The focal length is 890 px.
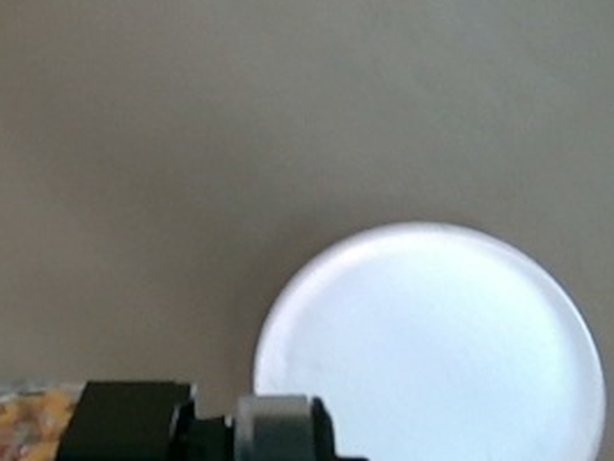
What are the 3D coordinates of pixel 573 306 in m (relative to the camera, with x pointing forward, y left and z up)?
(0.495, -0.140, -0.039)

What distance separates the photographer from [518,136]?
19.62 inches

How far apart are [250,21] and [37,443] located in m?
0.39

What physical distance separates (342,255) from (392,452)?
11.9cm

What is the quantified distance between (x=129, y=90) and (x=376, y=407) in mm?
231

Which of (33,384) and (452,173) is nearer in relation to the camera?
(33,384)

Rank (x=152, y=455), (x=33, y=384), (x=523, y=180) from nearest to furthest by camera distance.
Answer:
(x=152, y=455), (x=33, y=384), (x=523, y=180)

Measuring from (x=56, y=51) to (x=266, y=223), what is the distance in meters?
0.16

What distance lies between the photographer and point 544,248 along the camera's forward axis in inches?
19.95

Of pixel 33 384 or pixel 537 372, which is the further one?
pixel 537 372

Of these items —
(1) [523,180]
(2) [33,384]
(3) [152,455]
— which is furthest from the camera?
(1) [523,180]

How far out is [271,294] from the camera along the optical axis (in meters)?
0.52

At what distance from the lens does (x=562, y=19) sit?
0.49m

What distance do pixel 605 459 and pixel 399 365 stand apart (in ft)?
0.41

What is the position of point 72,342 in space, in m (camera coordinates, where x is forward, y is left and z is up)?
(0.531, 0.143, -0.068)

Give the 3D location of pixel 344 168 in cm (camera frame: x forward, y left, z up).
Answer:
(50.6, -2.0, 3.5)

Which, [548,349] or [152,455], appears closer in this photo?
[152,455]

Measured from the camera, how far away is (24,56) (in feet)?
1.66

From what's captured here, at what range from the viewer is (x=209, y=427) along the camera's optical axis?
143 millimetres

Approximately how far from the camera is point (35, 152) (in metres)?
0.52

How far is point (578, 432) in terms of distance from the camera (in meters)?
0.51

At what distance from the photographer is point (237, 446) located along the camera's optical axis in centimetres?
13.9

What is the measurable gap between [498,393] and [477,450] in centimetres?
3.5
